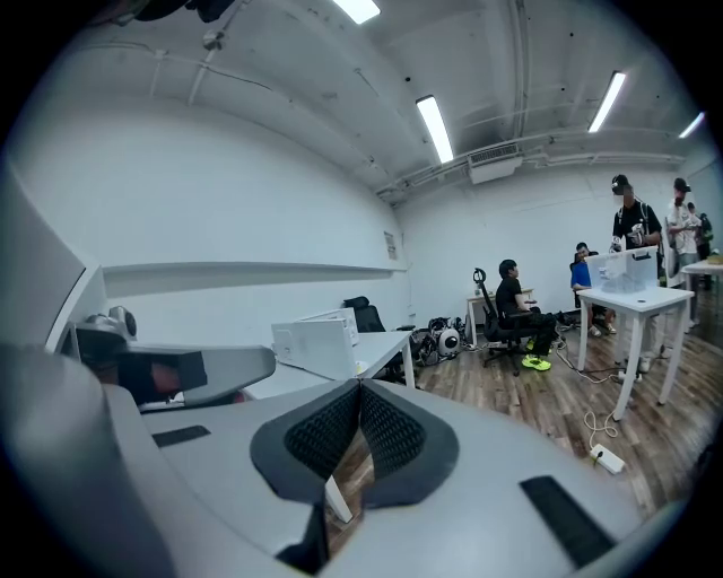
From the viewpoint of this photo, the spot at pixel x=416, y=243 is 3.62 m away.
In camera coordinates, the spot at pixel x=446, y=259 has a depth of 3.28 m.
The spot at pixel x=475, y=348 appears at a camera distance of 2.20 m.
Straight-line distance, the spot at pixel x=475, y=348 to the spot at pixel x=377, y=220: 2.65 m.
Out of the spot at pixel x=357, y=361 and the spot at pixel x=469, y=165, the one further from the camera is the spot at pixel x=469, y=165.
